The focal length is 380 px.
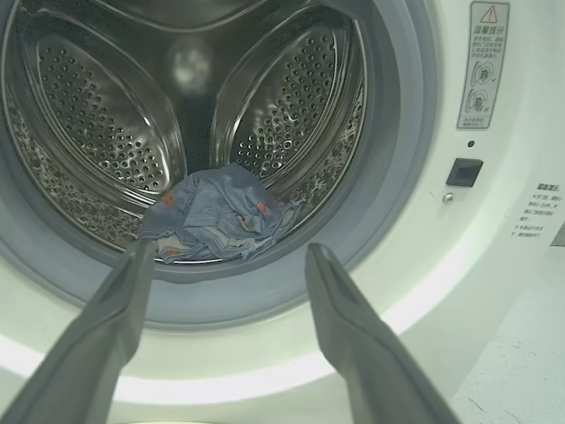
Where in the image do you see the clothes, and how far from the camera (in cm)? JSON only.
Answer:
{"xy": [218, 212], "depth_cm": 44.6}

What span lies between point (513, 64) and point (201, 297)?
30.0 cm

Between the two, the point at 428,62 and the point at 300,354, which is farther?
the point at 300,354

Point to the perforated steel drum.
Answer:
(93, 96)

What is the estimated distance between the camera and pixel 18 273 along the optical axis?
0.284m

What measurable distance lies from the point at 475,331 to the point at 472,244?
106 mm

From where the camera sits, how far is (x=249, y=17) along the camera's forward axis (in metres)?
0.521

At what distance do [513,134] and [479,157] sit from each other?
26mm

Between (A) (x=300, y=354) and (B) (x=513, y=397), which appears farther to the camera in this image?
(B) (x=513, y=397)

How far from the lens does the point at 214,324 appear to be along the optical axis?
35.1 cm

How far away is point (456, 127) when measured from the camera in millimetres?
286

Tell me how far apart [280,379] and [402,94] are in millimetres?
285

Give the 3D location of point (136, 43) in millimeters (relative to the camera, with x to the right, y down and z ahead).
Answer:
(-205, -237, 520)

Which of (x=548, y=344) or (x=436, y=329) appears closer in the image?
(x=436, y=329)

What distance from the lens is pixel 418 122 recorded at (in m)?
0.272

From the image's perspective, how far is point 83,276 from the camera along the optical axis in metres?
0.307

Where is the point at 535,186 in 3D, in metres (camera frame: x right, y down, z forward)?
(0.186, -0.019, 0.304)

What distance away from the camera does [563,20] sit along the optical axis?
24.1 centimetres

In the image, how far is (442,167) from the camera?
30.2 centimetres
